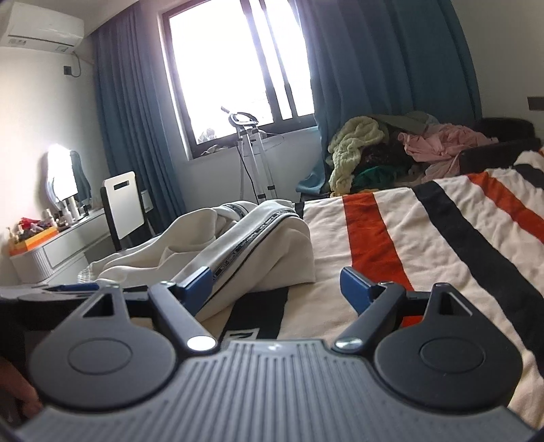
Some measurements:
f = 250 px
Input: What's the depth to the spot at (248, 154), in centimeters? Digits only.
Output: 179.8
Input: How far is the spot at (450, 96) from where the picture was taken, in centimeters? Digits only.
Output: 144.5
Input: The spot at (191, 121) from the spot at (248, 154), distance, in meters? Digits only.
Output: 0.652
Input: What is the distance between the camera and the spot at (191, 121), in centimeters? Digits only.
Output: 197.4
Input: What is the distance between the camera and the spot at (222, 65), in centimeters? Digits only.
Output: 181.4
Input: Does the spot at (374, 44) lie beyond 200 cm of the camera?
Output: Nope.
